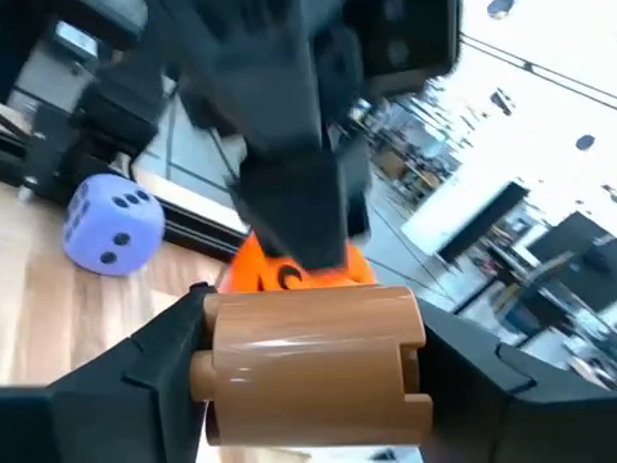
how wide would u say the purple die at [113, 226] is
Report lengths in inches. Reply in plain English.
From the image, the width of the purple die at [113, 226] is estimated at 3.9 in.
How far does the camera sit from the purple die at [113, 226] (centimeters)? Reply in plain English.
The estimated depth of the purple die at [113, 226] from the camera is 41.0 cm.
